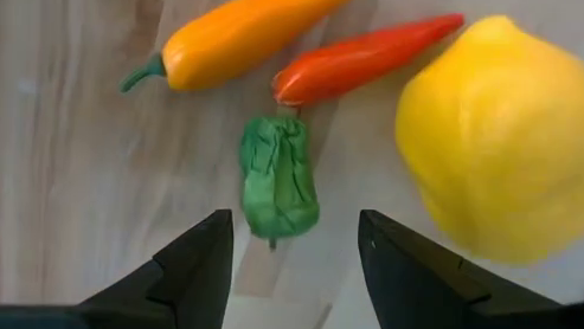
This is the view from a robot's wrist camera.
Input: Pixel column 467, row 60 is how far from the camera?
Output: approximately 98 mm
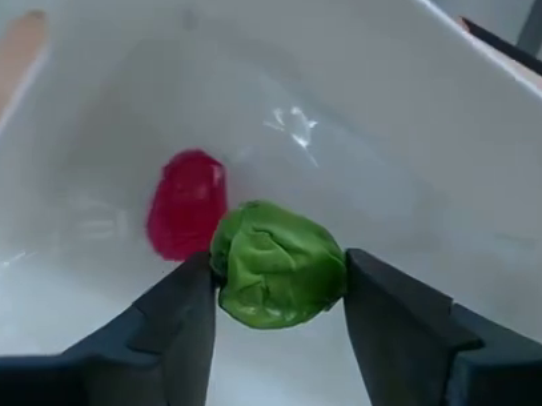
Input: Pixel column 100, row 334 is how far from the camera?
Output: approximately 63 mm
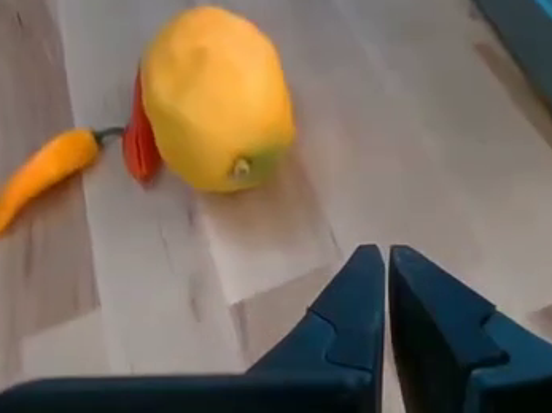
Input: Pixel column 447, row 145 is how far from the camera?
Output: approximately 196 mm
